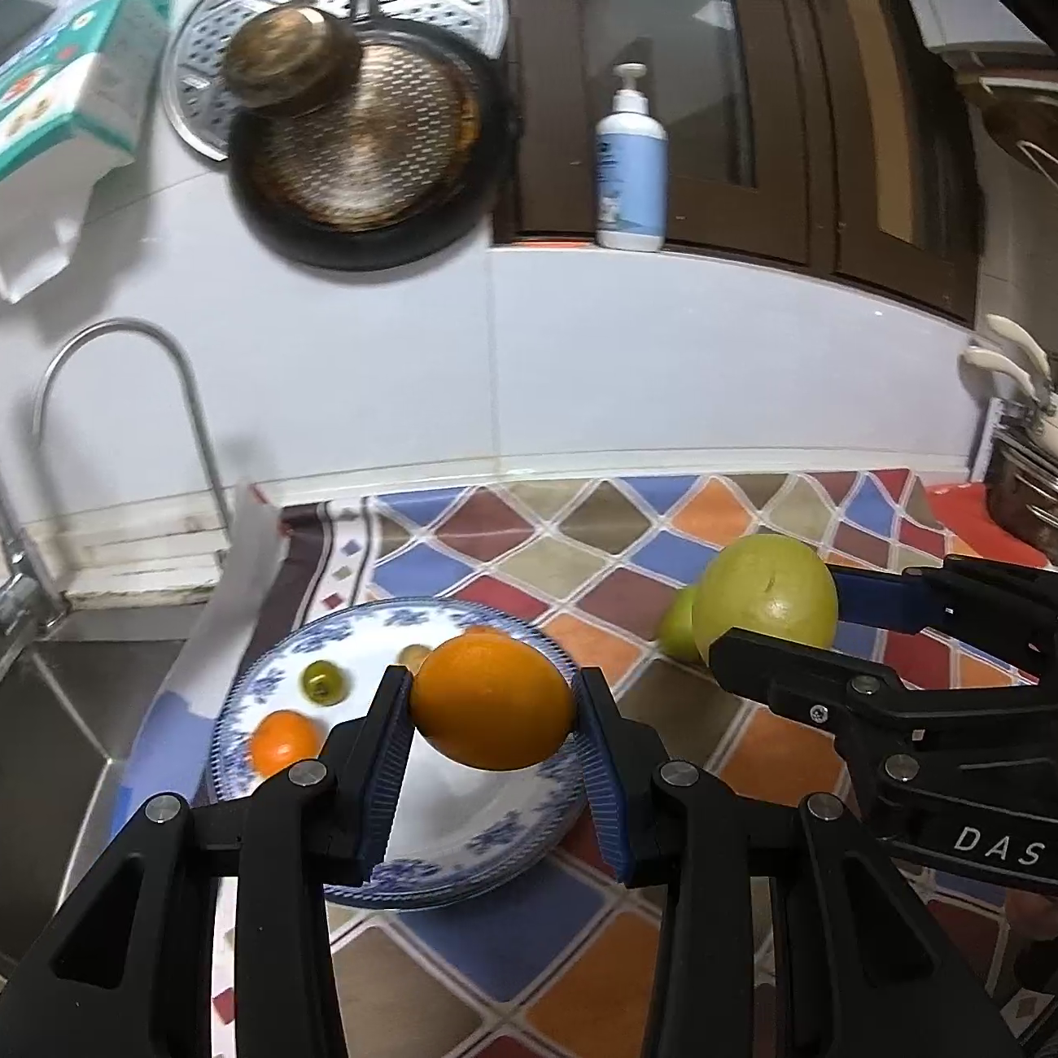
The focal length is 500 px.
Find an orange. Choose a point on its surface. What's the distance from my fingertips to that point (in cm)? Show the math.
Where the fingertips would meet: at (490, 683), depth ≈ 13.1 cm
Orange: at (492, 702), depth ≈ 10.6 cm
Forward = object depth − fingertip depth = 10.6 − 13.1 = -2.5 cm
Right of the fingertips ≈ 0.1 cm
Down from the fingertips ≈ -0.2 cm
Distance = √(forward² + right² + down²) = √((-2.5)² + 0.1² + (-0.2)²) = 2.5 cm
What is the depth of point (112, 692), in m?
0.31
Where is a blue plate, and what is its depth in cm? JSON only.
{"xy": [499, 863], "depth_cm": 18.7}
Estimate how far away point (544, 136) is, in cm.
34.1
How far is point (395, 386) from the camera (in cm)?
40.1
